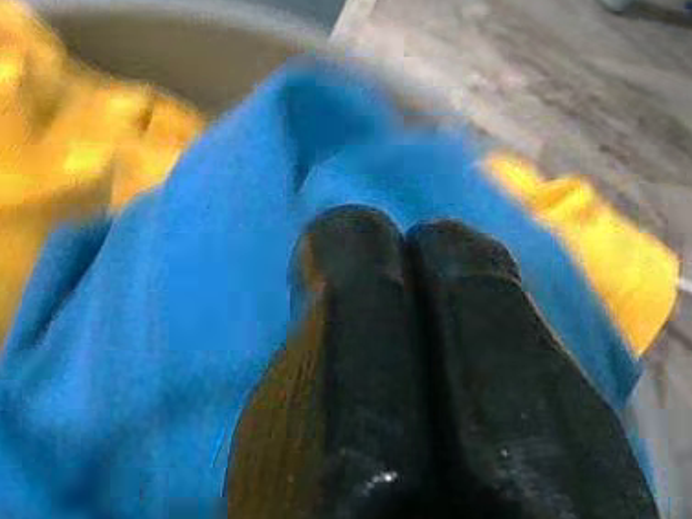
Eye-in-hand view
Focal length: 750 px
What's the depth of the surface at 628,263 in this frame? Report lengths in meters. It's about 0.305 m away.
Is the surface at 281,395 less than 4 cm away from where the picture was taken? No
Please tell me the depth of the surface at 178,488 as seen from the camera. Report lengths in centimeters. Roughly 14.1 cm from the viewpoint.
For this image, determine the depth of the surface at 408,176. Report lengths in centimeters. Roughly 17.6 cm.
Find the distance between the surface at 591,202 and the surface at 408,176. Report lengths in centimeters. Close to 16.8 cm.
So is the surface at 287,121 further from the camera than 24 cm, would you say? No
